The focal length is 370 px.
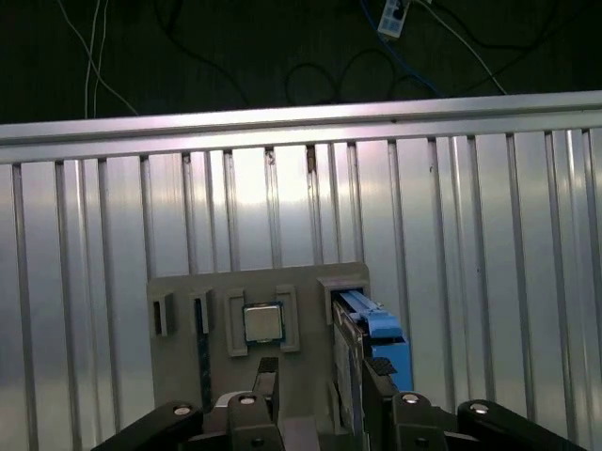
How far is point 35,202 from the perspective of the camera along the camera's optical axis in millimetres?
352

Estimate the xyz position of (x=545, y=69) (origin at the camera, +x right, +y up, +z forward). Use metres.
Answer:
(0.833, 0.541, 1.248)

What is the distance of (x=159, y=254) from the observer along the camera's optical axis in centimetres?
35.6

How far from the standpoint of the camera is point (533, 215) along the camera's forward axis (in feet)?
1.22

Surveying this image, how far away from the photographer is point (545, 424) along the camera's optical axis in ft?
1.20

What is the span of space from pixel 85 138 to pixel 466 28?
1.30m

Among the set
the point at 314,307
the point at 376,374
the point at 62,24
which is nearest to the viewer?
the point at 376,374

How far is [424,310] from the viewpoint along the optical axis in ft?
1.19

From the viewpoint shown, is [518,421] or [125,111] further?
[125,111]

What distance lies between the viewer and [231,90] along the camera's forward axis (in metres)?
1.19

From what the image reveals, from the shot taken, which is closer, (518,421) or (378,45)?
(518,421)

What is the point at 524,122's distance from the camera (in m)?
0.37

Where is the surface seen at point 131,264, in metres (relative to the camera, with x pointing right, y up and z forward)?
(-0.160, -0.033, 0.355)

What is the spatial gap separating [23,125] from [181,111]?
89.1 cm

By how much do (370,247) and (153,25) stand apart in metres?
1.19

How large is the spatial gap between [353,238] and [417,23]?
115.6cm

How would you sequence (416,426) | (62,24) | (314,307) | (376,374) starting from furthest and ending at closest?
(62,24) → (314,307) → (376,374) → (416,426)

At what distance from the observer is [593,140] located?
374 millimetres

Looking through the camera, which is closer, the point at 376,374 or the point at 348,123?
the point at 376,374

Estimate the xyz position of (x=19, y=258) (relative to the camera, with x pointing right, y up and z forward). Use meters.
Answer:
(-0.267, -0.028, 0.353)

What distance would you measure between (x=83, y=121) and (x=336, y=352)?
1.049 feet

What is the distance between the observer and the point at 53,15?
1.18 meters

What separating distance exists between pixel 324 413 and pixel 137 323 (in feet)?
0.65
